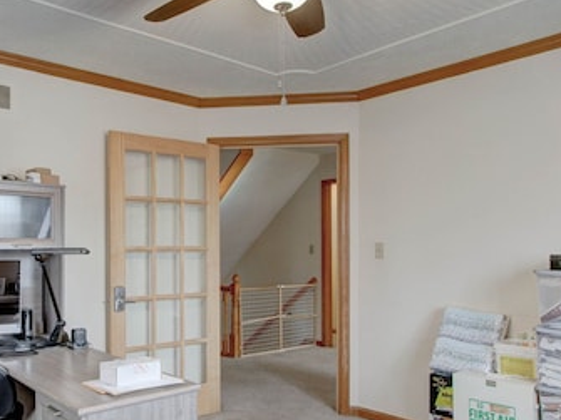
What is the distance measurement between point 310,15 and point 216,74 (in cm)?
154

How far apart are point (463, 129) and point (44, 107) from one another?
2886 millimetres

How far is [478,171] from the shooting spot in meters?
3.74

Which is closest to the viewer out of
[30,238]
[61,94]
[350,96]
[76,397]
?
[76,397]

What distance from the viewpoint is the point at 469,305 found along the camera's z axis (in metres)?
3.69

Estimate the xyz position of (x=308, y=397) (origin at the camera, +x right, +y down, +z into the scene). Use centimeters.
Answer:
(24, 171, 462)

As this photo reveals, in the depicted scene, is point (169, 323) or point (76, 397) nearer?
point (76, 397)

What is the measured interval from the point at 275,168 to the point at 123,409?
5221 millimetres

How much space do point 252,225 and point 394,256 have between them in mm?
3614

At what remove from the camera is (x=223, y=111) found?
4316 mm

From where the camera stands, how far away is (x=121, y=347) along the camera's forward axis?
11.3 ft

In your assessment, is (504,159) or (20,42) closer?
(20,42)

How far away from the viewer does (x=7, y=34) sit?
283 centimetres

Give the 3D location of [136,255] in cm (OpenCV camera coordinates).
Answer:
(-112, 35, 375)

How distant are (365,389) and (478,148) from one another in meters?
2.00

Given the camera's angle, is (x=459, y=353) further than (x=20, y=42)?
Yes

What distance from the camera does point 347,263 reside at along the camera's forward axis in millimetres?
4304

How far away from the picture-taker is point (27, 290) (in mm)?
2943

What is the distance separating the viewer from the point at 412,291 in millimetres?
3990

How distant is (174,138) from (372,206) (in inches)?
66.6

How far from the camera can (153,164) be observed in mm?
3809

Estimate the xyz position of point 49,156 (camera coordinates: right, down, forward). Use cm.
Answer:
(-158, -37, 326)

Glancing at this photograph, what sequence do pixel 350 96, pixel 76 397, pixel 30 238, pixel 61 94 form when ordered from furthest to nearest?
pixel 350 96
pixel 61 94
pixel 30 238
pixel 76 397
